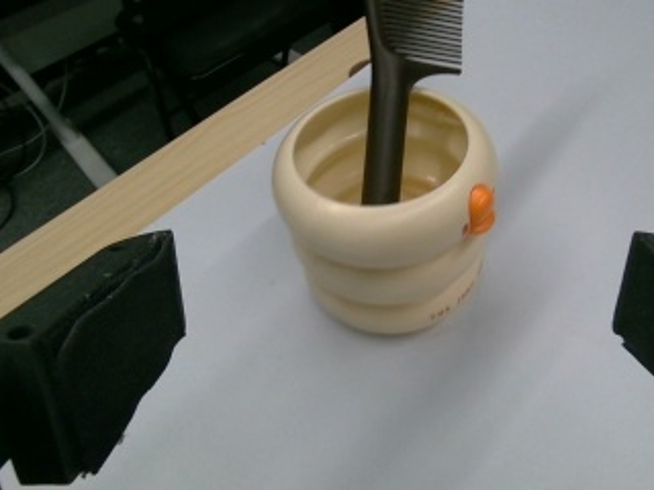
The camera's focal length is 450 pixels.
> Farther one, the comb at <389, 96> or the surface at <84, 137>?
the surface at <84, 137>
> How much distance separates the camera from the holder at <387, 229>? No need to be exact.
174 mm
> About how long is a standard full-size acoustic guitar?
About 1 metre
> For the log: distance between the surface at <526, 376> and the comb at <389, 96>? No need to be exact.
154 mm
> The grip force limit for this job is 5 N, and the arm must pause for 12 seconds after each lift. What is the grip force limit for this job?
The grip force limit is 5 N.
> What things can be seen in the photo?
A cream ridged cup with an orange detail, a dark comb, a pale table with a wooden edge, and black gripper fingers are in view.
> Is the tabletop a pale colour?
Yes, the tabletop is a pale colour.
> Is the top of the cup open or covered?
Open at the top
